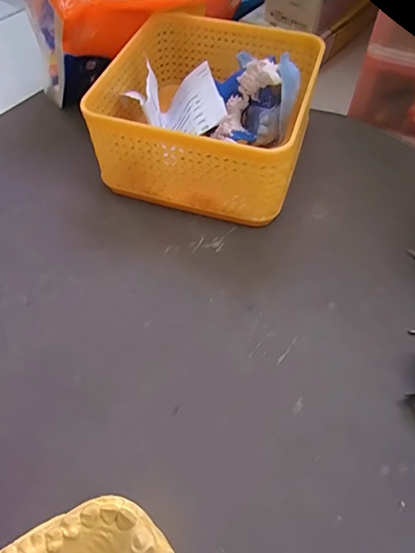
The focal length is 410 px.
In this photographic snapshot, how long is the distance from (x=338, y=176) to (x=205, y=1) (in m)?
0.168

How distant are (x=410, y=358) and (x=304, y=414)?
0.220 ft

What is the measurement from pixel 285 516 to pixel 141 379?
92 mm

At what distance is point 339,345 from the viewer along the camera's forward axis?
8.90 inches

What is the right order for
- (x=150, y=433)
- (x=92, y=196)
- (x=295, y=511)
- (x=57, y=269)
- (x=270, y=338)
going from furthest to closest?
(x=92, y=196) → (x=57, y=269) → (x=270, y=338) → (x=150, y=433) → (x=295, y=511)

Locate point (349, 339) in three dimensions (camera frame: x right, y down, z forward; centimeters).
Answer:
(7.9, 3.5, 22.8)

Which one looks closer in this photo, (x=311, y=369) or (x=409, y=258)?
(x=311, y=369)

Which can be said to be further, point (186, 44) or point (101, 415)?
point (186, 44)

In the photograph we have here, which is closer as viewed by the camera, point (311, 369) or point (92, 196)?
point (311, 369)

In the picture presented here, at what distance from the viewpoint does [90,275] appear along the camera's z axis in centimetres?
24.9

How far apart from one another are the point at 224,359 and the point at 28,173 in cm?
20.4

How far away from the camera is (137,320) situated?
228mm

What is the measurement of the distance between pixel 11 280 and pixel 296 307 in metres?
0.171

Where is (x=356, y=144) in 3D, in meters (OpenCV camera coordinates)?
(0.115, -0.102, 0.316)

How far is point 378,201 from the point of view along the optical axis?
0.291m

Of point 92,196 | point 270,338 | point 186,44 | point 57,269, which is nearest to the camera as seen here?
point 270,338

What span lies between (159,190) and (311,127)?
13.3 cm

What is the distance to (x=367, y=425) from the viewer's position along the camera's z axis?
202mm

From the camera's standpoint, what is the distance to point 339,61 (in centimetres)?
38.4

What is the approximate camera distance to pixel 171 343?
224 millimetres

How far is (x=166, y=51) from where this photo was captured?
1.057 feet

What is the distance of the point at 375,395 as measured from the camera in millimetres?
210

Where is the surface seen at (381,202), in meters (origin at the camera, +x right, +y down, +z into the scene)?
(0.123, -0.052, 0.290)
